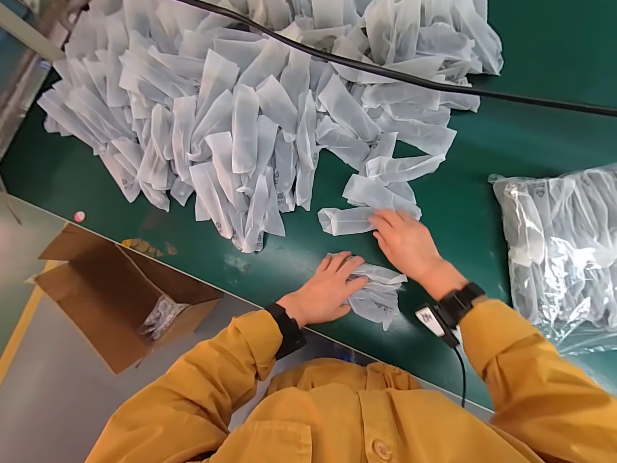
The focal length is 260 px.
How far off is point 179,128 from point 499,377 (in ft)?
2.050

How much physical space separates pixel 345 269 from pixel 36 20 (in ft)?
2.873

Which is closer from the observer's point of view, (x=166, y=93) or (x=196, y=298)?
(x=166, y=93)

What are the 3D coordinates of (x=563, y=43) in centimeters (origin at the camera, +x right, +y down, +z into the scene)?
(55.5, -41.0, 56.9)

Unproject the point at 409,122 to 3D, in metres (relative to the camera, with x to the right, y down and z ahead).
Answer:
(0.199, -0.216, 0.515)

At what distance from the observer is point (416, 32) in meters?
0.461

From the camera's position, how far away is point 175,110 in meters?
0.489

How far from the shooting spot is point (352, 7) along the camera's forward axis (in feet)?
1.545

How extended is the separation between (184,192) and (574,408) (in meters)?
0.649

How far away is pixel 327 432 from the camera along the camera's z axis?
0.194m

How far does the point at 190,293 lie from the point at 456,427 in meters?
1.021

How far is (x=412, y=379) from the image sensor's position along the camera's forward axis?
391 millimetres

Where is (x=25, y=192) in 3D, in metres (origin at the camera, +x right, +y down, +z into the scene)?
(-0.692, -0.096, 0.638)

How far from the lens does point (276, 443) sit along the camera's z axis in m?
0.187

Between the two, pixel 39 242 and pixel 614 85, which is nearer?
pixel 614 85

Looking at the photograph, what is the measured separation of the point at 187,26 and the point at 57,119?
37.4 cm

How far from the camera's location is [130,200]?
55.8 cm

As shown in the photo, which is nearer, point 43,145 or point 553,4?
point 553,4

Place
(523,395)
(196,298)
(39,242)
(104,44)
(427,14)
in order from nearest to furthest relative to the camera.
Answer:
1. (523,395)
2. (427,14)
3. (104,44)
4. (196,298)
5. (39,242)

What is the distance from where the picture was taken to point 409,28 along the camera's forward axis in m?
0.454

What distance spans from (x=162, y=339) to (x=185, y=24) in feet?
3.257

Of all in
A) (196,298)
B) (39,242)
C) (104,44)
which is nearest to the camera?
(104,44)

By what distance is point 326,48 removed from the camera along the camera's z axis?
1.541ft
